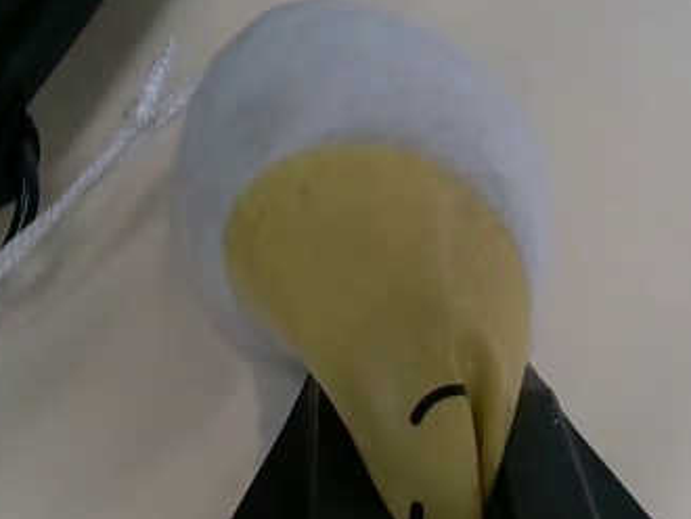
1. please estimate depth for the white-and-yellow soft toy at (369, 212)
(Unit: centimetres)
It's roughly 7.1 cm from the lens.
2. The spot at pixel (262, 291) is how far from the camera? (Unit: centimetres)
Roughly 7.4 cm.
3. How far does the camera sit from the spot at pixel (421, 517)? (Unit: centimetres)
It's roughly 6.1 cm from the lens.
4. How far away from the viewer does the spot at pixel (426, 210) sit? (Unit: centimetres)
The spot at pixel (426, 210) sits about 7.1 cm away.
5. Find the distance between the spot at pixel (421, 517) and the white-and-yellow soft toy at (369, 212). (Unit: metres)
About 0.026 m, straight-line.
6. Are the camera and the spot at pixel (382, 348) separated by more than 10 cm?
no
